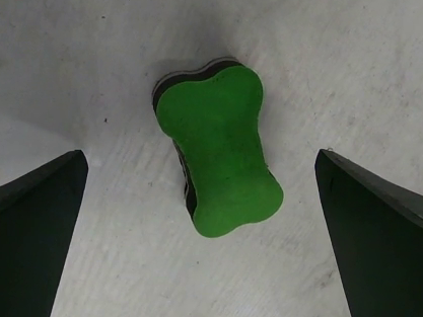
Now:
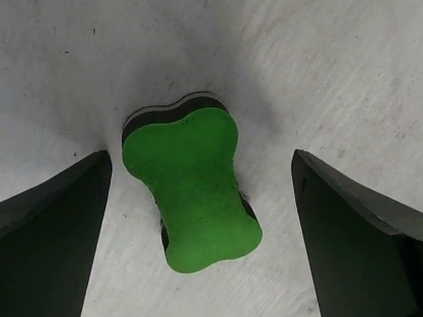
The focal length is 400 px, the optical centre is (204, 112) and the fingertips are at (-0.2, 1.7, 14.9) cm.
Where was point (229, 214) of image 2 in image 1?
[254, 174]
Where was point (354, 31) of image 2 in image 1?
[361, 2]
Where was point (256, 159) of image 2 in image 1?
[274, 126]
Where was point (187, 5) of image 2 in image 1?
out of view
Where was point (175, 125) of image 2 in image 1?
[207, 82]
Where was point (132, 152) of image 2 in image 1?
[166, 110]
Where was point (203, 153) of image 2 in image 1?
[231, 112]
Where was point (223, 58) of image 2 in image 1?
[245, 24]
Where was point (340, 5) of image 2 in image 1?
out of view
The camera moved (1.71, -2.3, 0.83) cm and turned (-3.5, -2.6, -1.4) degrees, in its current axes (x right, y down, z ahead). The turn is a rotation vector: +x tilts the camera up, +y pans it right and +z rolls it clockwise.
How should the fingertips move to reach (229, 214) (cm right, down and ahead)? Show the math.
Same point in image 1: (254, 174)
Lens distortion: small
Corrected for the turn = (254, 174) rotated by (3.5, 2.6, 1.4) degrees = (271, 151)
Shift in y = 151 - 214 = -63 px
Pixels from centre = 151 - 112 = 39 px
Depth = (focal length × move down - pixels from centre × move ahead) / shift = (400 × (-2.3) - 39 × 0.83) / (-63) = (-920 - 32.37) / (-63) = -952.37 / (-63) = 15.1 cm
Right of the camera = (x - centre x) × depth / focal length = (229 - 204) × 15.1 / 400 = 0.9 cm
Down from the camera = (y - centre y) × depth / focal length = (214 - 112) × 15.1 / 400 = 3.9 cm
From the fingertips = (right, down, depth) - fingertips = (0.9, 3.9, 15.1) - (-0.2, 1.7, 14.9) = (1.1, 2.2, 0.2) cm
If I closed now, would that point be between the fingertips? maybe
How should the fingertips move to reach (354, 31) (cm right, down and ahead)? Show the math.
Same point in image 1: (361, 2)
Lens distortion: small
Corrected for the turn = (361, 2) rotated by (3.5, 2.6, 1.4) degrees = (389, -23)
Shift in y = -23 - 31 = -54 px
Pixels from centre = -23 - 112 = -135 px
Depth = (focal length × move down - pixels from centre × move ahead) / shift = (400 × (-2.3) - (-135) × 0.83) / (-54) = (-920 - (-112.05)) / (-54) = -807.95 / (-54) = 15.0 cm
Right of the camera = (x - centre x) × depth / focal length = (354 - 204) × 15.0 / 400 = 5.6 cm
Down from the camera = (y - centre y) × depth / focal length = (31 - 112) × 15.0 / 400 = -3.0 cm
From the fingertips = (right, down, depth) - fingertips = (5.6, -3.0, 15.0) - (-0.2, 1.7, 14.9) = (5.8, -4.7, 0.1) cm
If I closed now, would that point be between the fingertips? no
